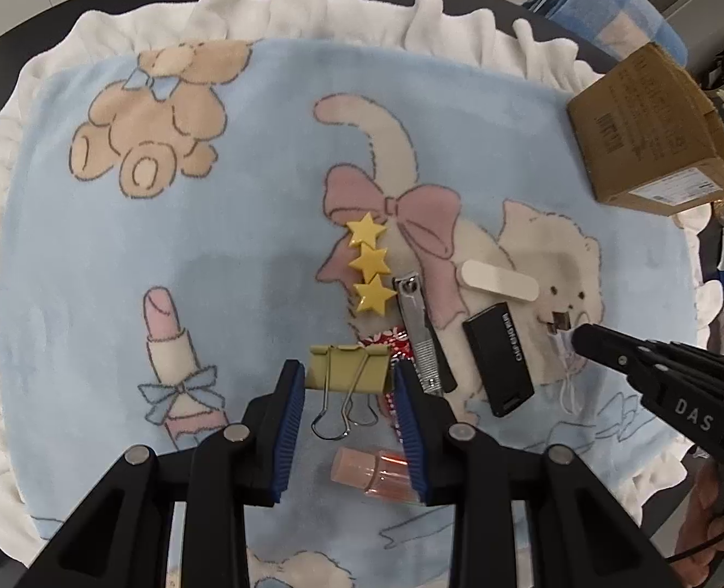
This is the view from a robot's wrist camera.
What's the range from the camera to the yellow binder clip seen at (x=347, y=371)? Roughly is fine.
Approx. 13 centimetres.
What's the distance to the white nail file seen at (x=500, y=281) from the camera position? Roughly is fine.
Approx. 18 centimetres.
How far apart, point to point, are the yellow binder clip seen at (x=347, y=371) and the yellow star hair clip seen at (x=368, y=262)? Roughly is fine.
Approx. 6 centimetres.
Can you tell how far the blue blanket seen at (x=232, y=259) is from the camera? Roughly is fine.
Approx. 15 centimetres.
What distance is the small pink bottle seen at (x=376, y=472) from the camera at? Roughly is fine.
Approx. 14 centimetres.
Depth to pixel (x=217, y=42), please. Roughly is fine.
Approx. 15 centimetres.
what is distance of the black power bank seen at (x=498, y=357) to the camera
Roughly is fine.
Approx. 18 centimetres.
